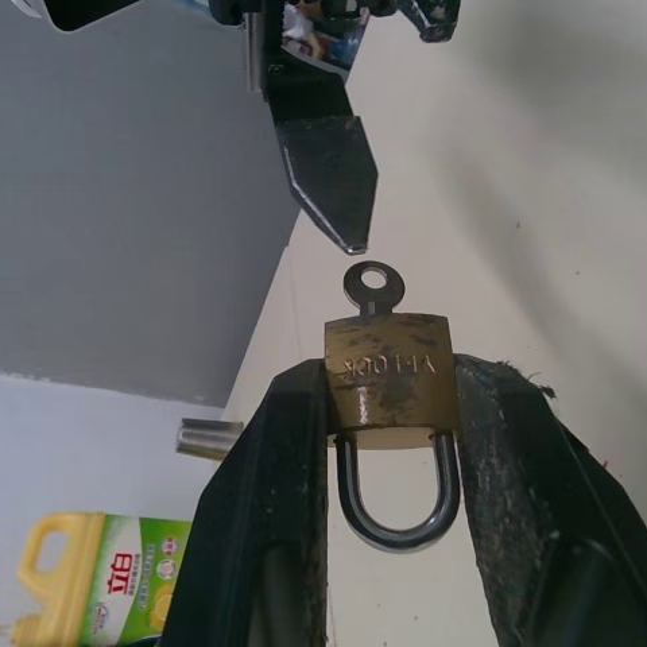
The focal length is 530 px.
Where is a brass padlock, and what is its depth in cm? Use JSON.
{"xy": [390, 360], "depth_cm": 9.4}
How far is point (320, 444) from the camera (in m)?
0.073
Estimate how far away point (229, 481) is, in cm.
6.8
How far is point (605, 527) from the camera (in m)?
0.060
